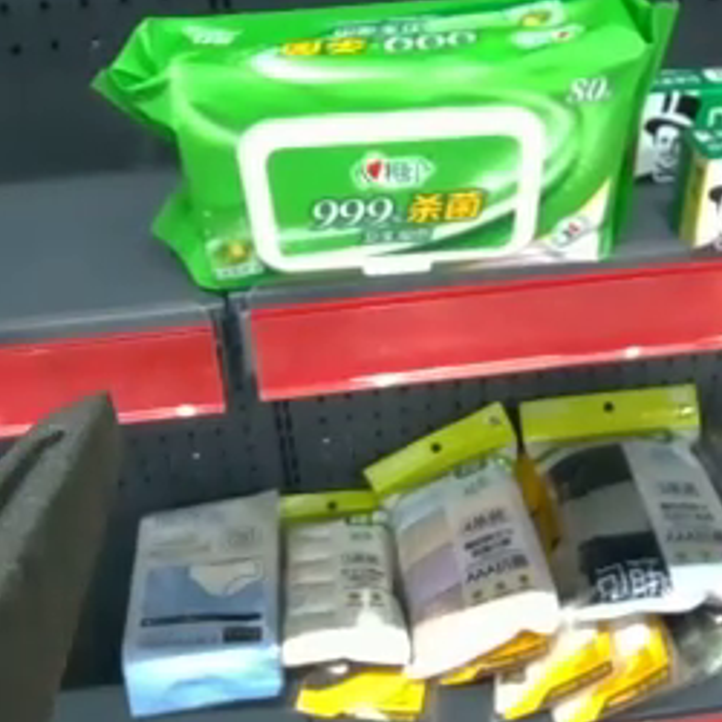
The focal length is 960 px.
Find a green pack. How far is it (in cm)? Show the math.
Location: (402, 131)
Edges: (380, 8), (405, 270)
Apparent span = √((405 - 380)² + (270 - 8)²) = 263 px
Real span ≈ 10.2 cm
Depth = focal length · real span / apparent span = 960 · 10.2 / 263 = 37.2 cm
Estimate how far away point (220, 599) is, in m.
0.752
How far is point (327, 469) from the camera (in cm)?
86.8
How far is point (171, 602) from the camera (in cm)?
75.0
